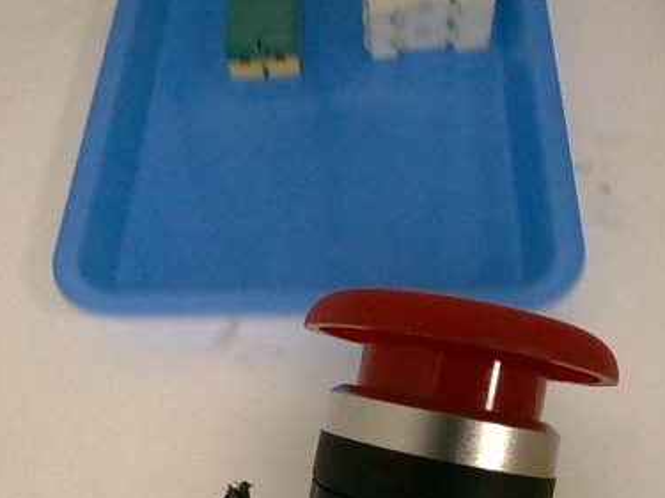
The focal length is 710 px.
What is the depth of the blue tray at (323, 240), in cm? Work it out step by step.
Actual size ≈ 26.7 cm
Edges: (91, 113), (563, 113)
Size in pixels = 563 − 91 = 472 px
Distance = focal length × actual size ÷ size in pixels = 710 × 26.7 ÷ 472 = 40.2 cm
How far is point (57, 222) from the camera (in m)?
0.414
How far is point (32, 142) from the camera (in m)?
0.445
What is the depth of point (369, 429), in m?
0.081
